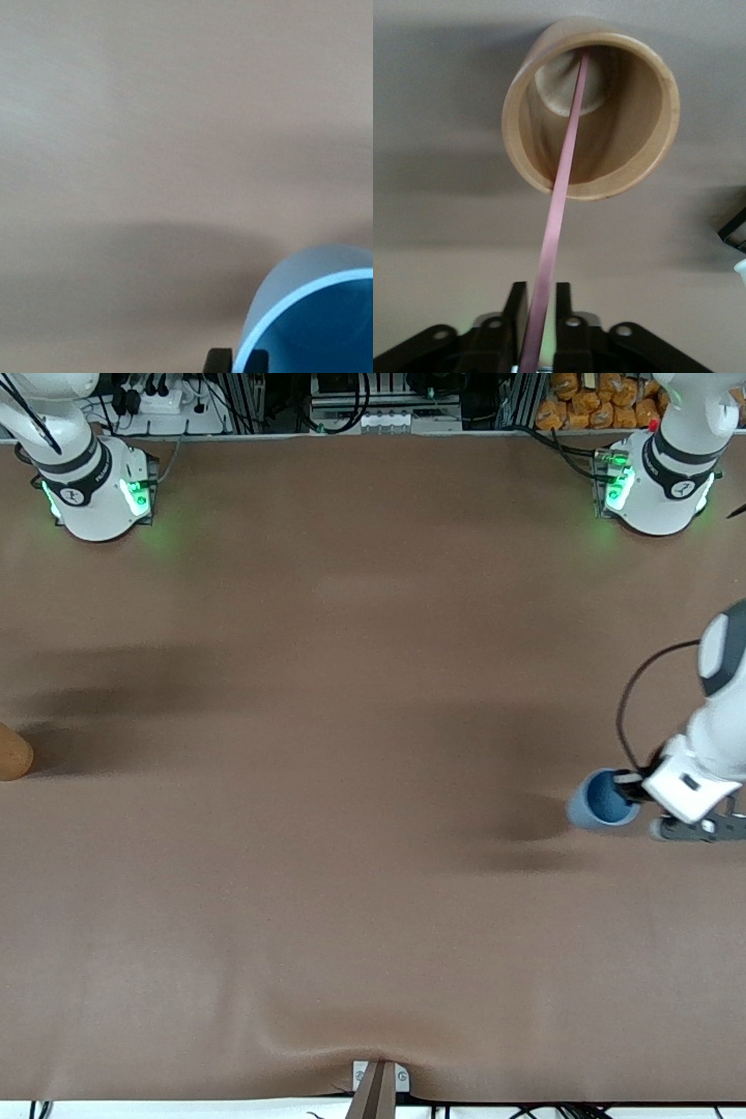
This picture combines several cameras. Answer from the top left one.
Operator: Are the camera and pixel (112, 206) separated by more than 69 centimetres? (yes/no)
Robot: no
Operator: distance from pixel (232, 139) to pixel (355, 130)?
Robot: approximately 7.0 centimetres
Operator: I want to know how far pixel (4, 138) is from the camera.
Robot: approximately 29.3 centimetres
